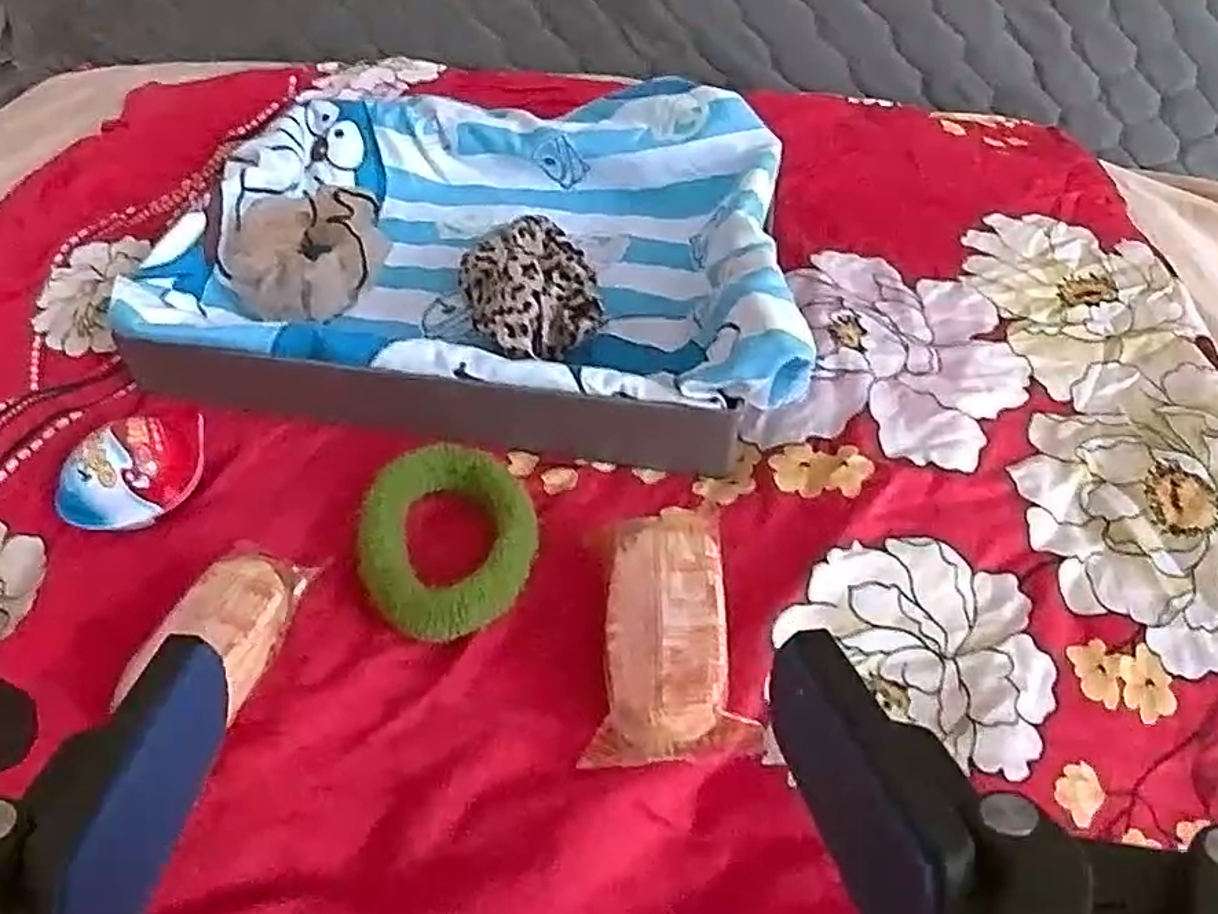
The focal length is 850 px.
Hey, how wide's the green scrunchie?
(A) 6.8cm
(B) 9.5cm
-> (A) 6.8cm
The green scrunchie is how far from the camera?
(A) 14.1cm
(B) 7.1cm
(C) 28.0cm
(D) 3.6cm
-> (C) 28.0cm
